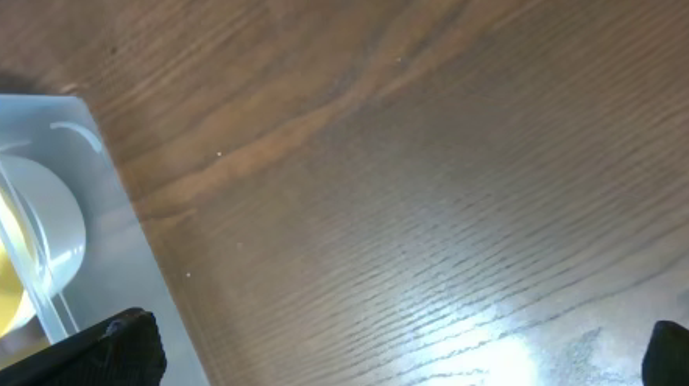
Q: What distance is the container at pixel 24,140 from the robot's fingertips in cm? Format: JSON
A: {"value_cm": 27.5}
